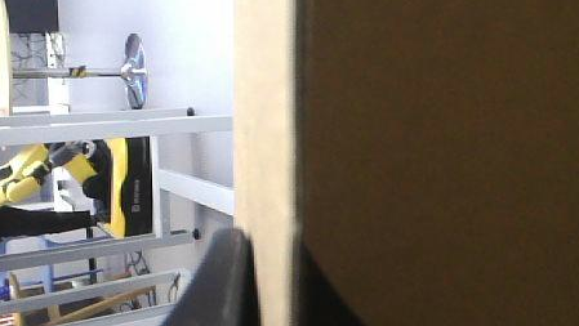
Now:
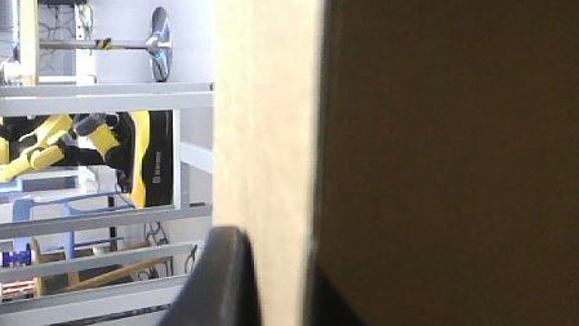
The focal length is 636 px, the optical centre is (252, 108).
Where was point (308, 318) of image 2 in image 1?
on the gripper
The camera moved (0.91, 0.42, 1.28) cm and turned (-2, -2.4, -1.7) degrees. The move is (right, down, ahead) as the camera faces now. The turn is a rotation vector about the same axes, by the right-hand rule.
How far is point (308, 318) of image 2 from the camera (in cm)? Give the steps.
Same point in image 1: it moves with the camera, so can't triangulate
Estimated depth ≈ 8.3 cm
